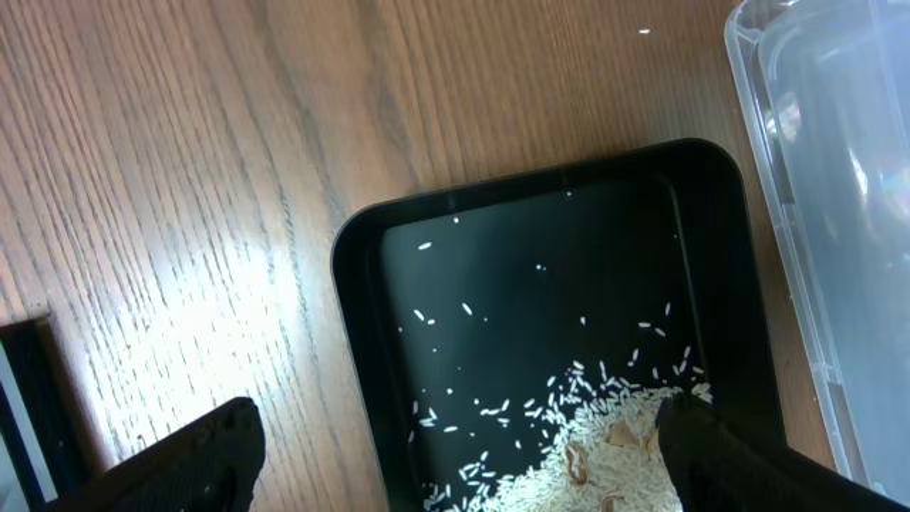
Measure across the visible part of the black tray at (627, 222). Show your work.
Physical size ≈ 19.0 cm
Edges: (354, 361), (758, 286)
Apparent size = sqrt((758 - 354)^2 + (361 - 286)^2) = 411 px
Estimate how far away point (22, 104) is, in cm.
21.9
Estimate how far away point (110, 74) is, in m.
0.22
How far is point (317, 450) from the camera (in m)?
0.24
